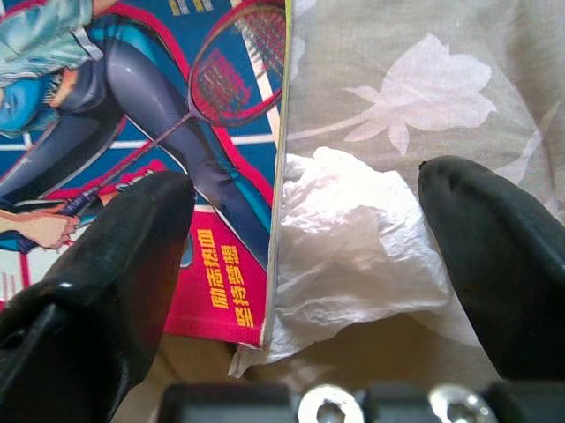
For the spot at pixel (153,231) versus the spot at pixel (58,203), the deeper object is the spot at pixel (58,203).
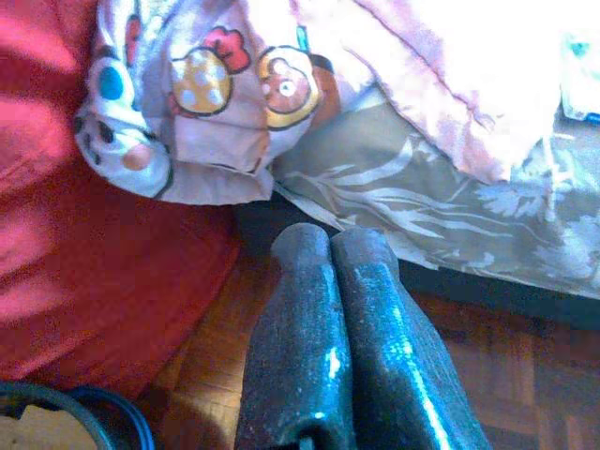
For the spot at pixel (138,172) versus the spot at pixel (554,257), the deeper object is the spot at pixel (554,257).
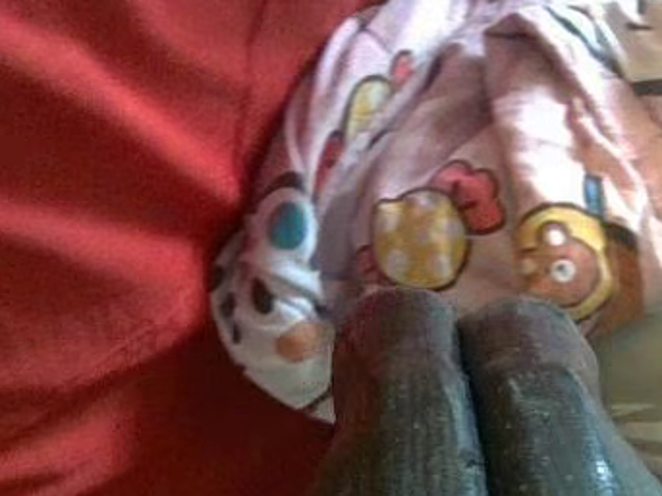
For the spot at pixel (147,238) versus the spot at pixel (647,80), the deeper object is the spot at pixel (647,80).
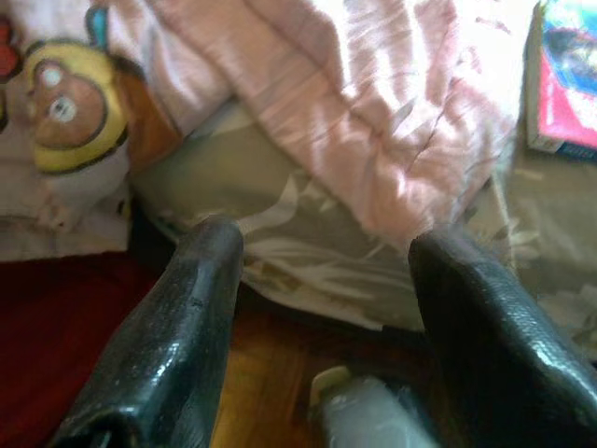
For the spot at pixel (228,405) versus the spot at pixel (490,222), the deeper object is the spot at pixel (228,405).
